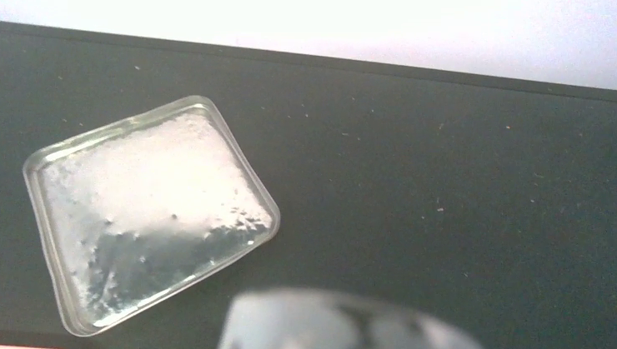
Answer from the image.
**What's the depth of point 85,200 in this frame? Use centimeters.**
It's roughly 31.4 centimeters from the lens.

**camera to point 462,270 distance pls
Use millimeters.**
304 millimeters from the camera.

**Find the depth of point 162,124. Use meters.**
Close to 0.366 meters.

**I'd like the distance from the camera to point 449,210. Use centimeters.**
Maybe 33.3 centimeters.

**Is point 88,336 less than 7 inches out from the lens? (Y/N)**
N

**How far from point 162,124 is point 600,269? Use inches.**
It comes to 16.7 inches.

